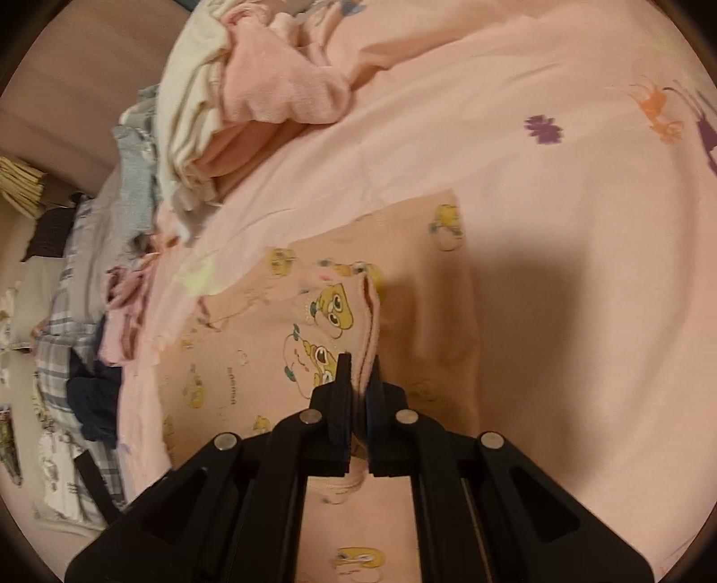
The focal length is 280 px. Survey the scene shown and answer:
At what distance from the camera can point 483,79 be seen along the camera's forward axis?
14.9 centimetres

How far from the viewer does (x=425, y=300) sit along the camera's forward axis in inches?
5.54

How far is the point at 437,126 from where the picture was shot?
163 millimetres

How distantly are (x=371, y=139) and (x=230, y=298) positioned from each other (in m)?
0.184

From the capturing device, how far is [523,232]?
125 millimetres

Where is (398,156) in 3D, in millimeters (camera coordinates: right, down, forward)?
(26, -95, 175)

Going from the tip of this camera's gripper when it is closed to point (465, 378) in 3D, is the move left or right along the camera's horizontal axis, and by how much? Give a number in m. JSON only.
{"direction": "right", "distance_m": 0.050}

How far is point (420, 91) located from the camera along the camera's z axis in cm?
17.1

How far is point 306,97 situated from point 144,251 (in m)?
0.412

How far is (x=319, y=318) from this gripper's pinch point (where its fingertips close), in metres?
0.050

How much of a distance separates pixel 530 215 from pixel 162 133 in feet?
1.049

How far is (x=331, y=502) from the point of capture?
137mm

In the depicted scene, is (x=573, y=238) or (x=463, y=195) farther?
(x=463, y=195)

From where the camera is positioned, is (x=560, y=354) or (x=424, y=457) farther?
(x=560, y=354)

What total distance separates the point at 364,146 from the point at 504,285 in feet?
0.472

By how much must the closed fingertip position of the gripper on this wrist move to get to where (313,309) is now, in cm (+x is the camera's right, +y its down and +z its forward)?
(-3.1, -2.6, 4.5)

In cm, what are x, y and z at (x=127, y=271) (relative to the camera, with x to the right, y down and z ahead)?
(-45.1, -4.1, 39.2)

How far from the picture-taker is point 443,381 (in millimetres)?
125

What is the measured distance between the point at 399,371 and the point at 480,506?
0.085m

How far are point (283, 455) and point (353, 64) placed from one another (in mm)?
295

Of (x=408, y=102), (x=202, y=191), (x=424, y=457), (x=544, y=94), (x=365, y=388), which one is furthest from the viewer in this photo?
(x=202, y=191)

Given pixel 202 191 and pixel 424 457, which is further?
pixel 202 191

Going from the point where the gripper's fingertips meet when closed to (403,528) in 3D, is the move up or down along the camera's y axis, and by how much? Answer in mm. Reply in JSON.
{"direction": "down", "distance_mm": 100}

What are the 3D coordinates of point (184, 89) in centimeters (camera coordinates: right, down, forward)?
(-15.2, -17.5, 15.2)

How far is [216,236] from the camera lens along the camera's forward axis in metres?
0.263

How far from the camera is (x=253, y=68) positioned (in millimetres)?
147

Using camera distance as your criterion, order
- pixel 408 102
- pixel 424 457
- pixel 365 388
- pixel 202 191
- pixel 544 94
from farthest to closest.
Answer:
pixel 202 191, pixel 408 102, pixel 544 94, pixel 365 388, pixel 424 457
